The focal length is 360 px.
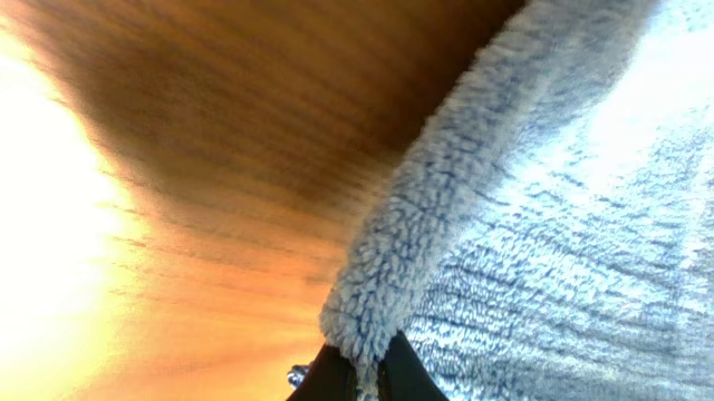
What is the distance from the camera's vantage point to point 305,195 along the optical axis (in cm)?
9.1

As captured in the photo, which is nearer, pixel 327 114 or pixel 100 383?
pixel 327 114

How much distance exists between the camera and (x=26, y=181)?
63mm

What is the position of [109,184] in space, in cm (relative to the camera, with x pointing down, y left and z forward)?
(-0.3, 4.8, 6.9)

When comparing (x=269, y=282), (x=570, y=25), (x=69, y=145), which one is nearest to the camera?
(x=69, y=145)

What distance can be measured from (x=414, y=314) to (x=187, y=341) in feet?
0.227

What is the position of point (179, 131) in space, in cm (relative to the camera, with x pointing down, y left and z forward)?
(-1.3, 3.5, 6.9)

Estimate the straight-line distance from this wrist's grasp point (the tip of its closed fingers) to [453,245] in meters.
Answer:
0.038

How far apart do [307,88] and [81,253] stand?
0.059 metres

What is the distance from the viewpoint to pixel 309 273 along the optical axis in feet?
0.362

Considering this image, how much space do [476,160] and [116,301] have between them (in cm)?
9.7

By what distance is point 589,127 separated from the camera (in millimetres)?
109

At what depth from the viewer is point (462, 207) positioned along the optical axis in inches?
3.99

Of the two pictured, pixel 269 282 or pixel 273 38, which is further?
pixel 269 282

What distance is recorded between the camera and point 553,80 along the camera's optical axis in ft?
0.305

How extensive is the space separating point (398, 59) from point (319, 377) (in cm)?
6.5

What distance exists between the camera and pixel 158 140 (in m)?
0.068

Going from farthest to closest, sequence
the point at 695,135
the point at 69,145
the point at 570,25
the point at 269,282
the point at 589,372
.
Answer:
the point at 589,372 > the point at 695,135 > the point at 269,282 > the point at 570,25 > the point at 69,145

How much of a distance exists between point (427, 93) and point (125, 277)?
84mm

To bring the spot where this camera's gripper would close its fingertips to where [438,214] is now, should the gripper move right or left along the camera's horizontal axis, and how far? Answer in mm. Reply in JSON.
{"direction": "right", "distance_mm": 21}

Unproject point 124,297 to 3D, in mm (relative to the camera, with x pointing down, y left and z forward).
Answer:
(24, 58, 88)

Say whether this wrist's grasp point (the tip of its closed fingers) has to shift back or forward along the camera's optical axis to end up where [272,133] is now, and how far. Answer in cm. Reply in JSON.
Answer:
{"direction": "back", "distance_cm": 1.8}

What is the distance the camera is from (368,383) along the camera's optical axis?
0.060m

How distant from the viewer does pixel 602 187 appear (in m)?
0.125

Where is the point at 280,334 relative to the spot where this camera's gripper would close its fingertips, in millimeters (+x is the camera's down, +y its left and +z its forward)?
(12, 27, 30)

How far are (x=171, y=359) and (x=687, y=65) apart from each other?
7.02 inches
